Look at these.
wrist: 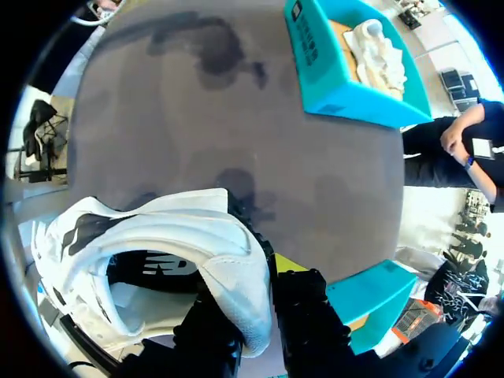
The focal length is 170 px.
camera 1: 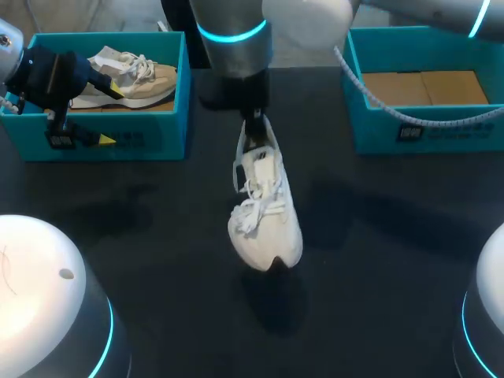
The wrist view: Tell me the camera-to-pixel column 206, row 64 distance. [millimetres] It's 245 mm away.
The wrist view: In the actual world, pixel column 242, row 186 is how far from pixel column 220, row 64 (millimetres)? Roughly 252 mm in a straight line.
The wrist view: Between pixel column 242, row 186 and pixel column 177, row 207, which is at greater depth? The more distant is pixel column 242, row 186.
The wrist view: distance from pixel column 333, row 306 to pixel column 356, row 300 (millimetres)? Just about 57 mm.
